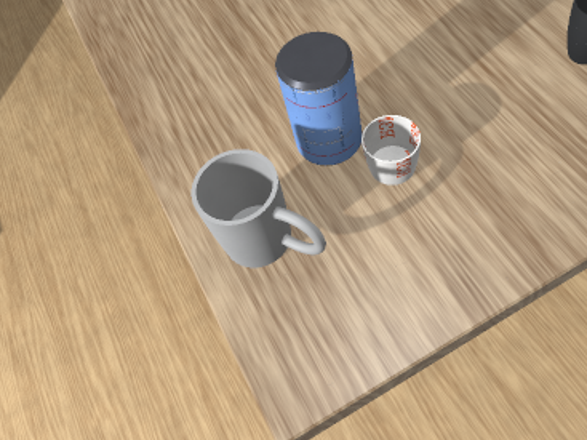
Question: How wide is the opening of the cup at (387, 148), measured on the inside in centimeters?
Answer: around 4.9 cm

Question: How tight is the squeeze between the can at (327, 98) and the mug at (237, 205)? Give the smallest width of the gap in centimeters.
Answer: around 5.5 cm

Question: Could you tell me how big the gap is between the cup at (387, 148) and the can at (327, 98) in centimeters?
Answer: around 1.1 cm

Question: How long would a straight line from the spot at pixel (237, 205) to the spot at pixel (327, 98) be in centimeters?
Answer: around 13.6 cm

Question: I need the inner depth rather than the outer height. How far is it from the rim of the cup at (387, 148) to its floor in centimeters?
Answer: around 4.2 cm

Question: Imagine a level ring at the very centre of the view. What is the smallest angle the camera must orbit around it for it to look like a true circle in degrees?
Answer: around 30 deg

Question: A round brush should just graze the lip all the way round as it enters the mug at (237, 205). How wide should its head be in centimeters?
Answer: around 6.4 cm

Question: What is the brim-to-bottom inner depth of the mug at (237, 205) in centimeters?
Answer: around 8.2 cm

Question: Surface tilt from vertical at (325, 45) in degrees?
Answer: around 90 deg

